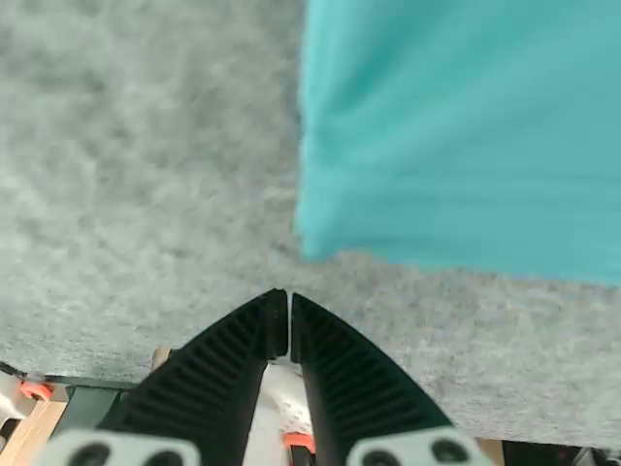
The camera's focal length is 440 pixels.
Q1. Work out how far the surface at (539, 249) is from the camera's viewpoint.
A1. approximately 10.7cm

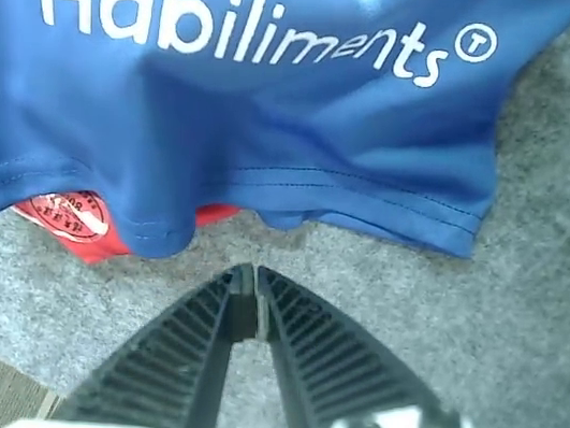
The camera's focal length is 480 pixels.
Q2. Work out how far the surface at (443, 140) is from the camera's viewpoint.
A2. approximately 18.5cm

